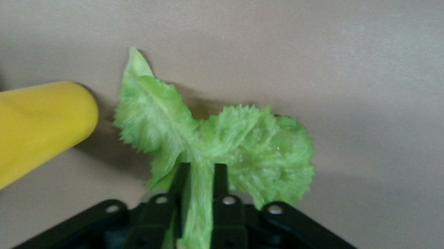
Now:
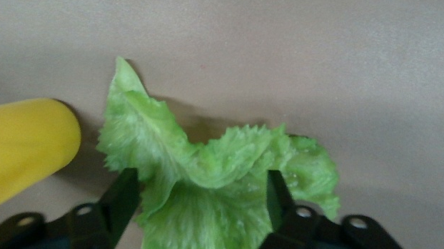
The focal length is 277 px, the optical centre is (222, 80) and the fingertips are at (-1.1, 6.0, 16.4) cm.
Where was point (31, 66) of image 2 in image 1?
[54, 54]
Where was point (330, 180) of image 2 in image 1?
[306, 152]
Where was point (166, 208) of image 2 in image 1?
[172, 174]
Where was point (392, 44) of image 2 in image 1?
[360, 41]
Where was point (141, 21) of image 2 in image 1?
[151, 17]
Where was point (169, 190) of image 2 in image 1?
[174, 159]
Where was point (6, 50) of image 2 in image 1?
[32, 39]
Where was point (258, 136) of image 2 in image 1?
[249, 113]
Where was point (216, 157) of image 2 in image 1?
[215, 130]
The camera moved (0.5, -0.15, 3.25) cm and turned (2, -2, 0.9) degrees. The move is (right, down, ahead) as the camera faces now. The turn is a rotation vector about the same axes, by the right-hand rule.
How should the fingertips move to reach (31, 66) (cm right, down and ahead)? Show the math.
Same point in image 1: (54, 54)
Lens distortion: small
Without the rotation = (54, 54) rotated by (-2, 2, -0.9) degrees = (67, 67)
Shift in x = 67 − 31 = 36 px
Pixels from centre = 67 − 222 = -155 px
Depth = (focal length × move right − pixels from centre × move ahead) ÷ shift = (277 × 0.5 − (-155) × 3.25) ÷ 36 = (138.5 − (-503.75)) ÷ 36 = 642.25 ÷ 36 = 17.8 cm
Right of the camera = (x − centre x) × depth ÷ focal length = (31 − 222) × 17.8 ÷ 277 = -12.3 cm
Down from the camera = (y − centre y) × depth ÷ focal length = (66 − 80) × 17.8 ÷ 277 = -0.9 cm
Offset = (right, down, depth) − fingertips = (-12.3, -0.9, 17.8) − (-1.1, 6.0, 16.4) = (-11.2, -6.9, 1.4) cm
Between the fingers? no
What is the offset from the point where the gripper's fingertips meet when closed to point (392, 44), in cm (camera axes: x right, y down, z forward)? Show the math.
Same point in image 1: (360, 41)
Lens distortion: small
Without the rotation = (360, 41) rotated by (-2, 2, -0.9) degrees = (371, 48)
Shift in x = 371 − 392 = -21 px
Pixels from centre = 371 − 222 = 149 px
Depth = (focal length × move right − pixels from centre × move ahead) ÷ shift = (277 × 0.5 − 149 × 3.25) ÷ (-21) = (138.5 − 484.25) ÷ (-21) = -345.75 ÷ (-21) = 16.5 cm
Right of the camera ≈ 10.3 cm
Down from the camera ≈ -2.2 cm
Offset = (right, down, depth) − fingertips = (10.3, -2.2, 16.5) − (-1.1, 6.0, 16.4) = (11.4, -8.2, 0.1) cm
Between the fingers? no
